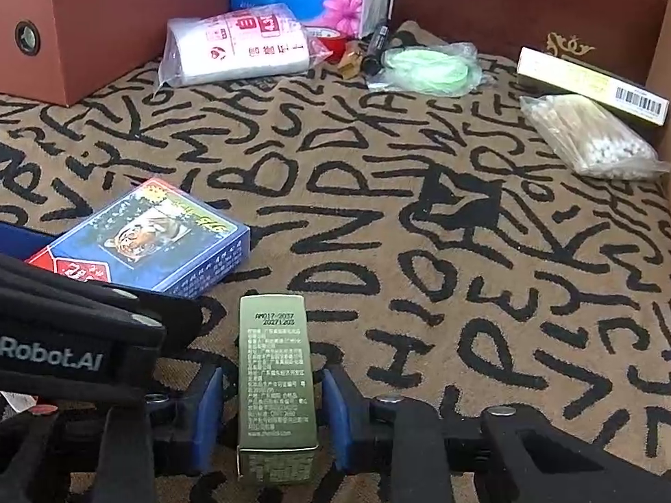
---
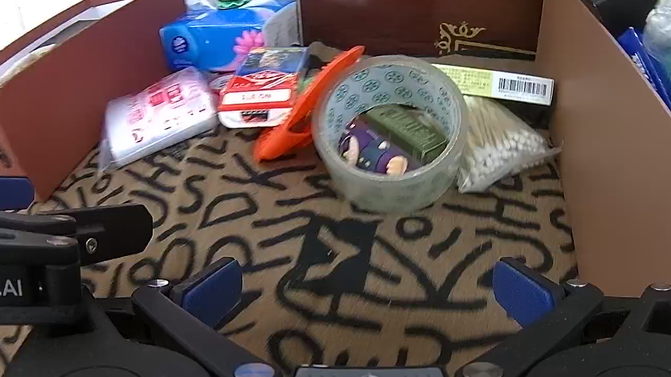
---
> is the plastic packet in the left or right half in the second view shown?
left
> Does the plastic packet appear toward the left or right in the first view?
right
